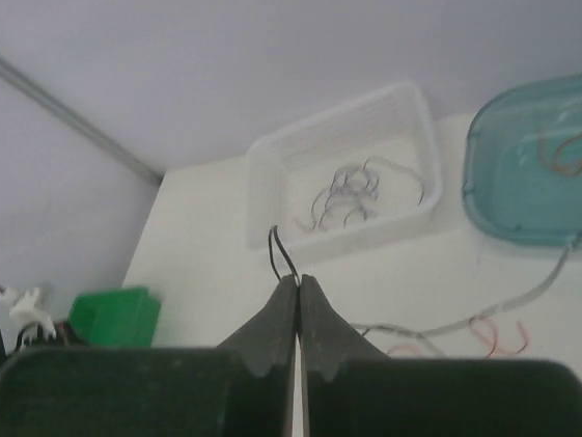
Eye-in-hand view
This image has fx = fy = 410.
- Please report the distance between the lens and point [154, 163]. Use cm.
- 111.8 cm
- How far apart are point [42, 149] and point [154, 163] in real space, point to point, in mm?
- 268 mm
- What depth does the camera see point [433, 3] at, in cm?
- 56.1 cm
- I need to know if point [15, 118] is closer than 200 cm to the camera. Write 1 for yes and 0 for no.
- 1
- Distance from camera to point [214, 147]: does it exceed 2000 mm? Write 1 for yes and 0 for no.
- 0
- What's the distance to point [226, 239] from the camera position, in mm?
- 884 mm
